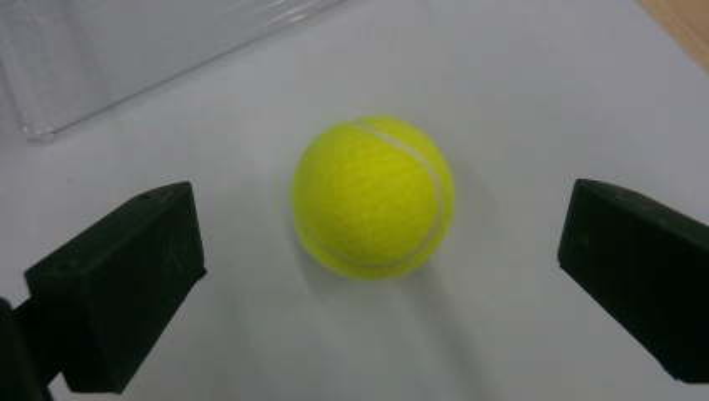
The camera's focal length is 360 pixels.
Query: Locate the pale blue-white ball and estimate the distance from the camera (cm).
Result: This photo doesn't show any pale blue-white ball.
